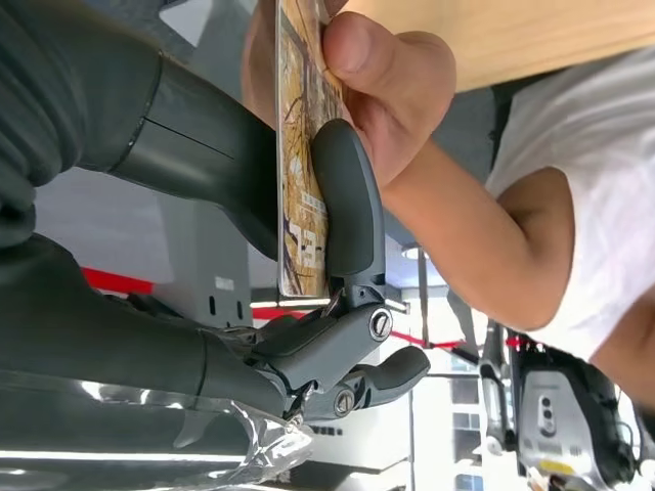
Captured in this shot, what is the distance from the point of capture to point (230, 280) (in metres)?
1.354

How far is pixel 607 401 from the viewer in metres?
1.709

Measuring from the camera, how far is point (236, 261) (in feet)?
4.545

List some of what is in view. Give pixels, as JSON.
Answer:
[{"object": "gold-brown patterned card", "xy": [299, 154]}]

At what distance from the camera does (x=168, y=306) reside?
1.281 meters
